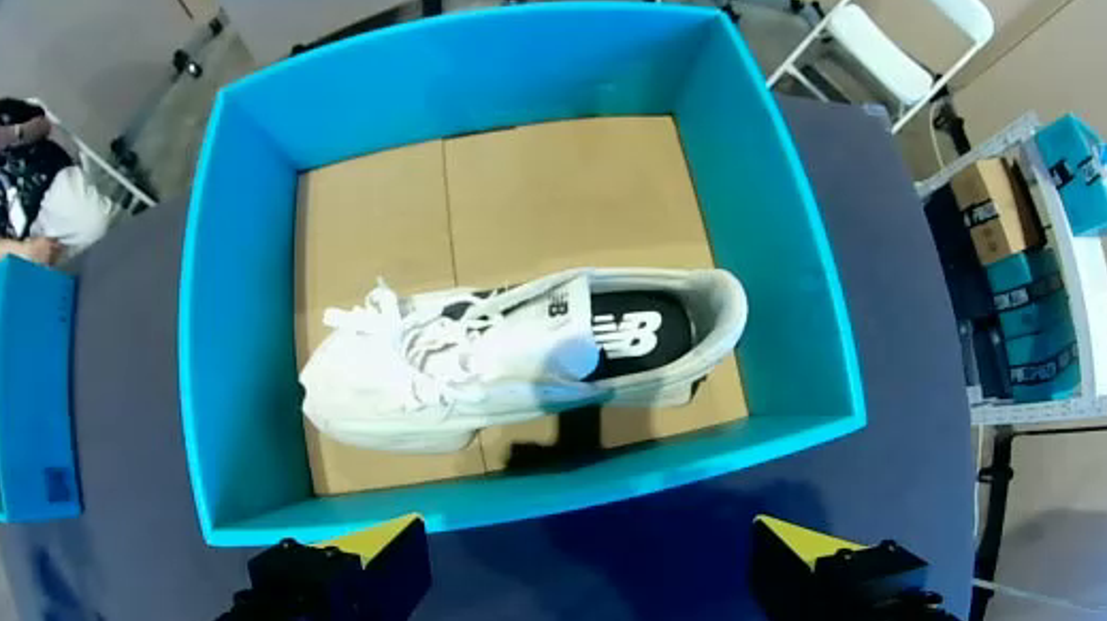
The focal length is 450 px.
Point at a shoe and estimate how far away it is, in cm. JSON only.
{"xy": [412, 374], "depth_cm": 23.5}
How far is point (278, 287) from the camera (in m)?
0.29
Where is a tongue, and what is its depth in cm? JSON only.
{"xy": [544, 338], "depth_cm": 22.3}
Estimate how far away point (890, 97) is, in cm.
148.7
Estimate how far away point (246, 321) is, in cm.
23.9
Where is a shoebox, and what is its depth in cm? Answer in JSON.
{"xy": [440, 80], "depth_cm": 27.2}
